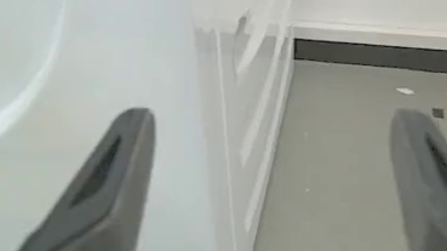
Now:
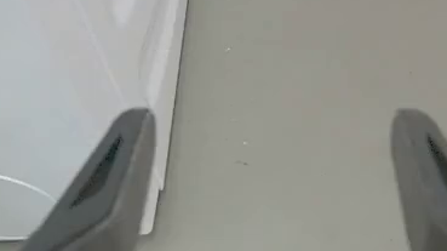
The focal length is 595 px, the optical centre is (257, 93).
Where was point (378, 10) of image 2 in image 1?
hidden
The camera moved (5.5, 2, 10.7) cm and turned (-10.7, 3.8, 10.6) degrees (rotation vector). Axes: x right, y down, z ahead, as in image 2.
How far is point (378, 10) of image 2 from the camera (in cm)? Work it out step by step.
In image 1: hidden, so can't triangulate
Depth ≈ 68.1 cm
